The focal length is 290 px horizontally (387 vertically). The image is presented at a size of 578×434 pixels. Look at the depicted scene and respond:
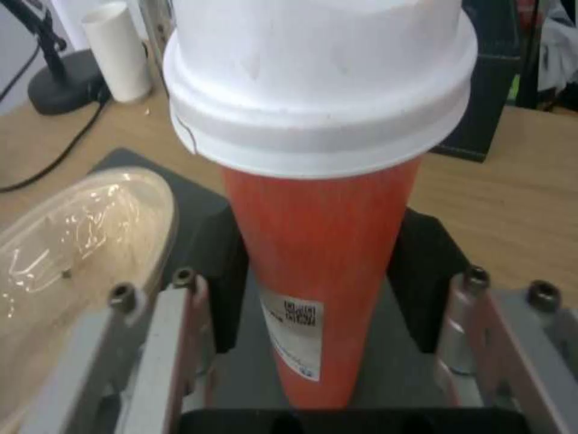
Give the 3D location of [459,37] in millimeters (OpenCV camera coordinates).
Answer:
(37, -29, 63)

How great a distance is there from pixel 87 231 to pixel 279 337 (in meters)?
0.220

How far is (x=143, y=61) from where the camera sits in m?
0.466

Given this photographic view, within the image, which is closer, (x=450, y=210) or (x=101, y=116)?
(x=450, y=210)

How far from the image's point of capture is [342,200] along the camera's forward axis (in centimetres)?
6.9

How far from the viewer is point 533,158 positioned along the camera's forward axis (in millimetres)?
315

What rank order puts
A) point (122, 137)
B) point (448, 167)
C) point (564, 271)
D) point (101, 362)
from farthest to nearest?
point (122, 137) → point (448, 167) → point (564, 271) → point (101, 362)

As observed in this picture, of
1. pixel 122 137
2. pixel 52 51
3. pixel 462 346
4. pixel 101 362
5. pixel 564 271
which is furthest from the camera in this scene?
pixel 52 51

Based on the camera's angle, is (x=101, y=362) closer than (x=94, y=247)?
Yes

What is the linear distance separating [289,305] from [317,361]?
3.5 cm

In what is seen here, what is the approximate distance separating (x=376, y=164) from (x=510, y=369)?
0.151 feet

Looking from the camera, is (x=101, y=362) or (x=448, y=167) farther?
(x=448, y=167)

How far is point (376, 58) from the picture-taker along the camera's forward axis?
52 mm

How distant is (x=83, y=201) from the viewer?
25.5cm

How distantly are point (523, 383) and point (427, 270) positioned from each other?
1.35 inches

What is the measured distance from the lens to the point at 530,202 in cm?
28.2

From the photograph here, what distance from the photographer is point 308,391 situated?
148 mm

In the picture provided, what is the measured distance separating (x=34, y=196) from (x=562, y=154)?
625 mm

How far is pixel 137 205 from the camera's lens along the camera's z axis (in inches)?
9.82

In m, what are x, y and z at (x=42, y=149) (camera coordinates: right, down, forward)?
(-0.372, -0.075, 0.437)

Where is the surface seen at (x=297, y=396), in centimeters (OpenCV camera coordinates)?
(0.4, 7.3, 15.9)

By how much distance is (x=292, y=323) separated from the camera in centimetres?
11.1

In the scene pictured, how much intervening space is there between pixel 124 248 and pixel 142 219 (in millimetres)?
29
